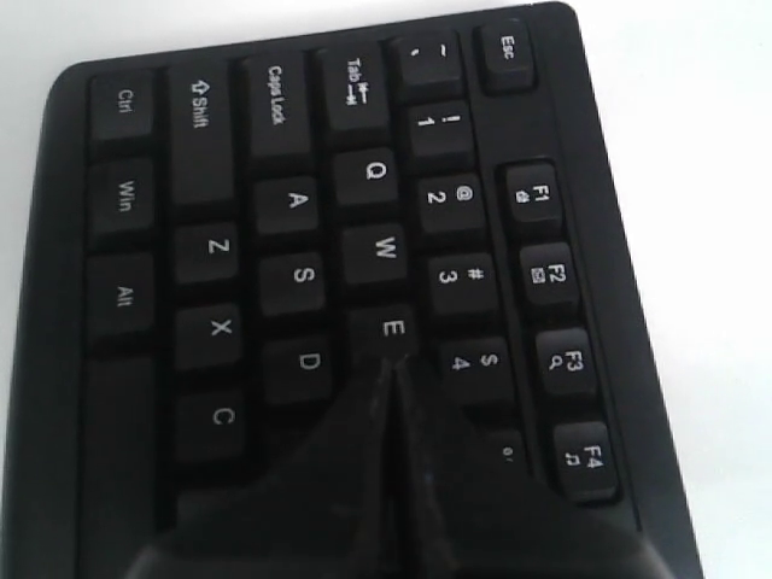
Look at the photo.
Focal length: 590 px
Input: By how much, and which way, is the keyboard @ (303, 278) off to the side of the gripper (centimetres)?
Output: 2.0 cm to the left
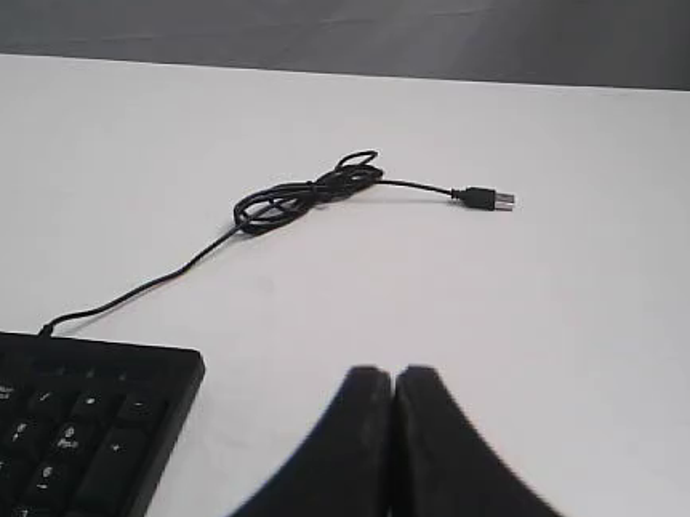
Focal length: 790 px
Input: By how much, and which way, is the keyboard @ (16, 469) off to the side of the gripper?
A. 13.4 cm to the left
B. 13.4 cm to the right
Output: A
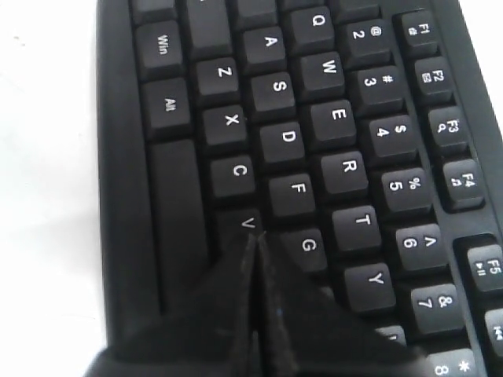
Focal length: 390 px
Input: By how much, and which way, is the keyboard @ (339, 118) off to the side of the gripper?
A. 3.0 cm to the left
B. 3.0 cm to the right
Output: B
